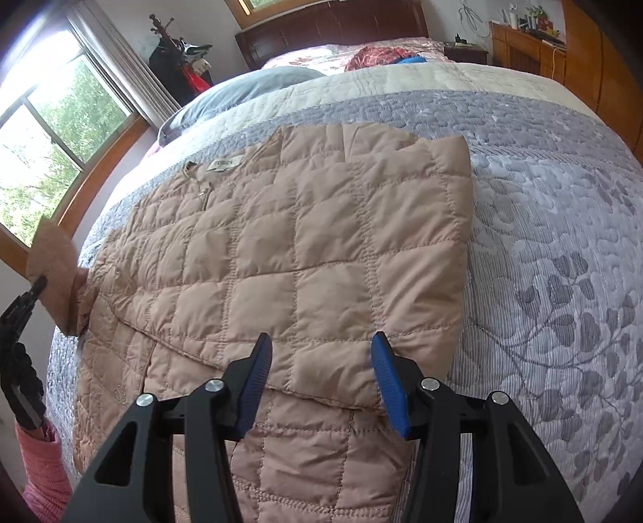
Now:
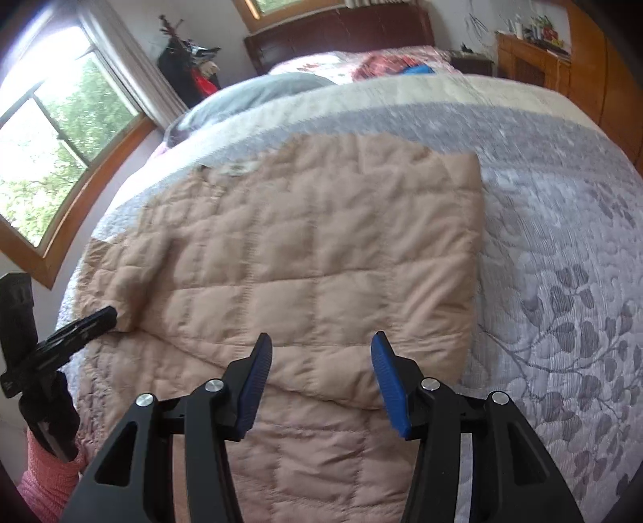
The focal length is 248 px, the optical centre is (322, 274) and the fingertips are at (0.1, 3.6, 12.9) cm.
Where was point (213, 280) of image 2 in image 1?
[197, 277]
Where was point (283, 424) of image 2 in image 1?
[264, 423]
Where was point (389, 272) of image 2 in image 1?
[371, 263]
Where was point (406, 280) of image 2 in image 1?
[388, 271]
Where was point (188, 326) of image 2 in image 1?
[173, 324]
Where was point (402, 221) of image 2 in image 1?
[384, 209]
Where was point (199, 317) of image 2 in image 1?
[184, 314]
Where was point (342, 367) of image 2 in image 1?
[322, 364]
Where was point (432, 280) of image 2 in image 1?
[415, 270]
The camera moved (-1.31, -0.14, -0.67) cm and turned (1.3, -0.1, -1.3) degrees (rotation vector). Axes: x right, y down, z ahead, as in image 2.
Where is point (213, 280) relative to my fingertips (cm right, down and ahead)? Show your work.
Same point in image 1: (197, 277)
Lens distortion: too large to triangulate
Depth ≈ 20.3 cm
Right of the camera ≈ -9.5 cm
Down from the camera ≈ 0.5 cm
From the fingertips = (right, down, depth) − fingertips = (-9.5, 0.5, 20.3) − (0.1, 3.6, 12.9) = (-9.6, -3.1, 7.4) cm
Between the fingers? no
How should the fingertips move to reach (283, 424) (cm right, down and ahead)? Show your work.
Same point in image 1: (264, 423)
Lens distortion: too large to triangulate
Depth ≈ 14.5 cm
Right of the camera ≈ -2.6 cm
Down from the camera ≈ 10.2 cm
From the fingertips = (right, down, depth) − fingertips = (-2.6, 10.2, 14.5) − (0.1, 3.6, 12.9) = (-2.7, 6.6, 1.6) cm
Between the fingers? no
